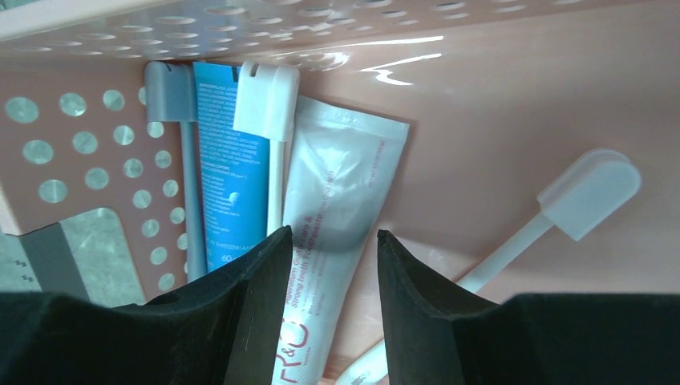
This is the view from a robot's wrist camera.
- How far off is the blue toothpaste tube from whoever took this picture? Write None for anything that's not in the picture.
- Its depth is about 15.6 cm.
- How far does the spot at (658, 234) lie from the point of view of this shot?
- Approximately 11.9 cm.
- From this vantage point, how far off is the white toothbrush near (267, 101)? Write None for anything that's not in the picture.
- It's about 13.5 cm away.
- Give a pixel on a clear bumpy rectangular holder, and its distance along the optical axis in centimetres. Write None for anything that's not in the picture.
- None
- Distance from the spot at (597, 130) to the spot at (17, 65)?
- Around 19.3 cm.
